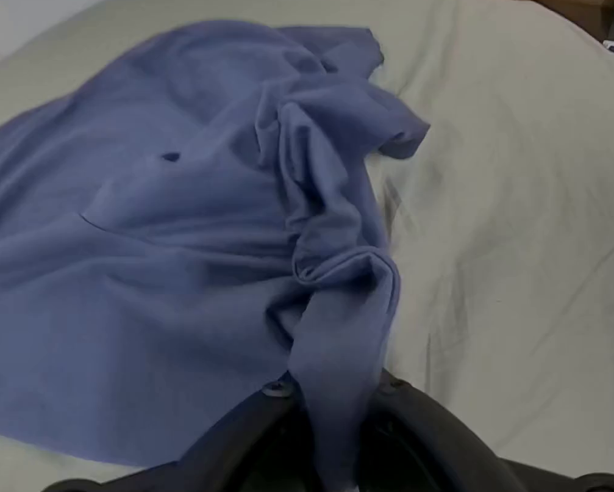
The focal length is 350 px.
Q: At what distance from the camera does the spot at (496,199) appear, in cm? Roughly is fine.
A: It's roughly 16 centimetres from the lens.
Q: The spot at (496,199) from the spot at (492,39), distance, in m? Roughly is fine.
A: Looks like 0.20 metres.
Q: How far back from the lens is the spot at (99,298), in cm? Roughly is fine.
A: 16 centimetres, roughly.
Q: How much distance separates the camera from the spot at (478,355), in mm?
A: 123 millimetres, roughly.
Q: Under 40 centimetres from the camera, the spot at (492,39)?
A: yep
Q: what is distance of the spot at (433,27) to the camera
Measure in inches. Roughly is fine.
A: Depth: 10 inches.
